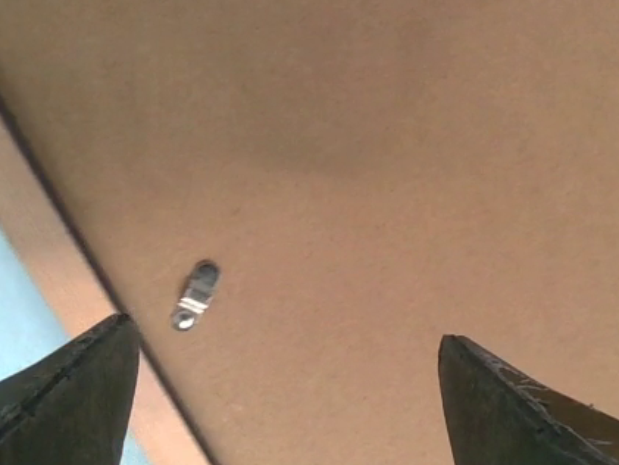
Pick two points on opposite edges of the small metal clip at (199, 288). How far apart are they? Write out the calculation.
True span: about 2.4 cm
Endpoints: (181, 330), (211, 262)
Apparent span = sqrt((211 - 181)^2 + (330 - 262)^2) = 74 px
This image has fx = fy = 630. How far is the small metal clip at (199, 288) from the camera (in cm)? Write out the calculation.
Depth = focal length * true span / apparent span = 630 * 2.4 / 74 = 20.4 cm
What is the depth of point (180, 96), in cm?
18.4
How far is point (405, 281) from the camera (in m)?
0.216
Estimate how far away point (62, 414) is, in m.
0.104
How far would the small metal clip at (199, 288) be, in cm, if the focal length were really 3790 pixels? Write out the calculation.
Depth = focal length * true span / apparent span = 3790 * 2.4 / 74 = 122.9 cm
